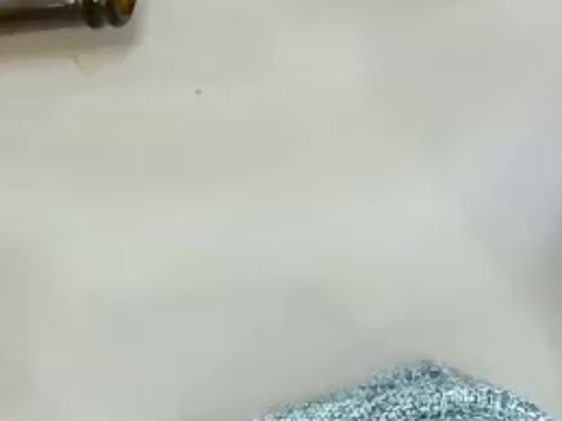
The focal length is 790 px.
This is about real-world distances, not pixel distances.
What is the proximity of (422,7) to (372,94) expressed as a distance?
36 mm

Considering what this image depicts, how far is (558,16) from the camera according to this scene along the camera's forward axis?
0.825 feet

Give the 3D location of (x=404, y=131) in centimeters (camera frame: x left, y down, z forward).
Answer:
(-4.0, -2.5, 24.9)

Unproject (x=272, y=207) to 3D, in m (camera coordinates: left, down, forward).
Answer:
(0.003, -0.001, 0.249)

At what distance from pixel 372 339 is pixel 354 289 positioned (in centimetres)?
1.6

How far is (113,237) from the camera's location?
0.827ft

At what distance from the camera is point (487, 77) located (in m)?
0.25

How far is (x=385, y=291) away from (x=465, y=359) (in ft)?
0.11

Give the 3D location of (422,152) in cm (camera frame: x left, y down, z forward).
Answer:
(-4.5, -1.8, 24.7)

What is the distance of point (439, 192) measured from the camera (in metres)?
0.24

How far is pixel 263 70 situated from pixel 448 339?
0.341 ft

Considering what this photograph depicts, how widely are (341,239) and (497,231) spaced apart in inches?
1.95

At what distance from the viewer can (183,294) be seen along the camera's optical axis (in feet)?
0.81

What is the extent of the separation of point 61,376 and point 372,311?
0.10m

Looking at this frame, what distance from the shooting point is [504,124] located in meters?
0.25

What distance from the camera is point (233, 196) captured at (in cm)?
25.1

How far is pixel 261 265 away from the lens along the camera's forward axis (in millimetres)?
246

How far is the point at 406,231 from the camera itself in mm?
244
